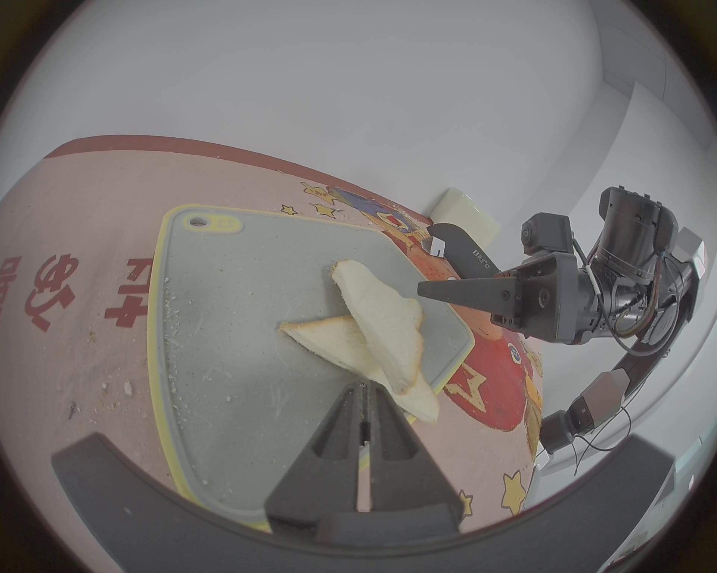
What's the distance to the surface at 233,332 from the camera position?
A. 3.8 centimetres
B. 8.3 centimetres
B
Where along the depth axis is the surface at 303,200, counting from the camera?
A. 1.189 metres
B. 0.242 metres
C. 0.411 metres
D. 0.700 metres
B
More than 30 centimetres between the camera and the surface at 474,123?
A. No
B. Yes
B
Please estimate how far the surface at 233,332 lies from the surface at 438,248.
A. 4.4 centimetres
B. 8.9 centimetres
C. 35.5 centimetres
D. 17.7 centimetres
C
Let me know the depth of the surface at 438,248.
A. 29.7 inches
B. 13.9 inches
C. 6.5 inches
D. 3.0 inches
B
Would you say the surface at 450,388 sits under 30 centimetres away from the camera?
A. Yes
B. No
A
